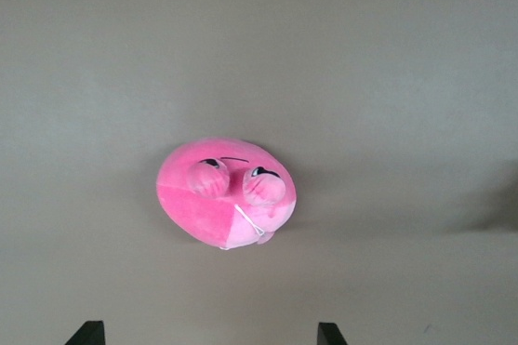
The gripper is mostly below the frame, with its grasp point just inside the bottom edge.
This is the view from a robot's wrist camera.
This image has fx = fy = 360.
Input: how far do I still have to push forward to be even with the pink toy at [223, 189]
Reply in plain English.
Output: The axial distance from the jaws to the pink toy at [223, 189] is 9.0 in.
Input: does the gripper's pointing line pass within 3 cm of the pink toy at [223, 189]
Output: no
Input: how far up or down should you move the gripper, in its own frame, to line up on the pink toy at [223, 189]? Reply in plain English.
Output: For the arm to point straight at the pink toy at [223, 189], its up/down shift in the tool frame is 2.4 in up.
